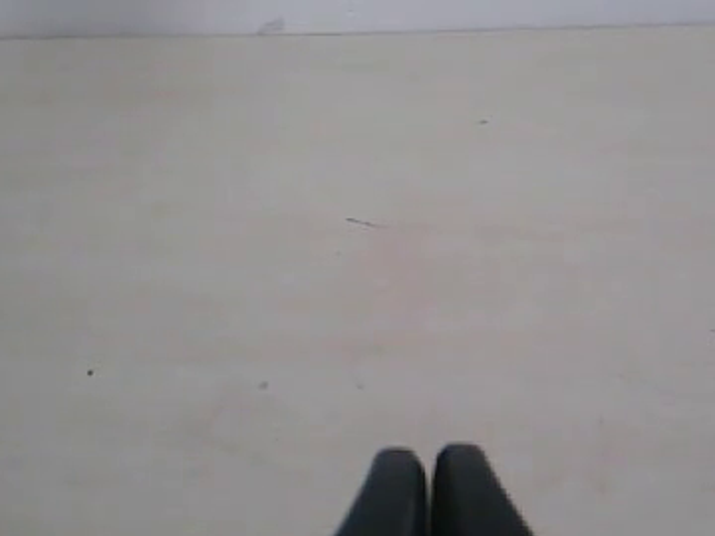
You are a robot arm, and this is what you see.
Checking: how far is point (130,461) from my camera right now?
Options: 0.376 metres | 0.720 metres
0.376 metres
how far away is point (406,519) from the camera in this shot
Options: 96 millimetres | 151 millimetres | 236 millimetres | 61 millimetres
96 millimetres
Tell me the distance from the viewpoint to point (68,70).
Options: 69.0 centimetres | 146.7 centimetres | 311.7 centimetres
69.0 centimetres
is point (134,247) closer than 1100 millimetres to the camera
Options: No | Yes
Yes
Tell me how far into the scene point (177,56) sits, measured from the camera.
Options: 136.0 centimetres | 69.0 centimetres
69.0 centimetres
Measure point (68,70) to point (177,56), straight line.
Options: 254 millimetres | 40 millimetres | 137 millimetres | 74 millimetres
74 millimetres
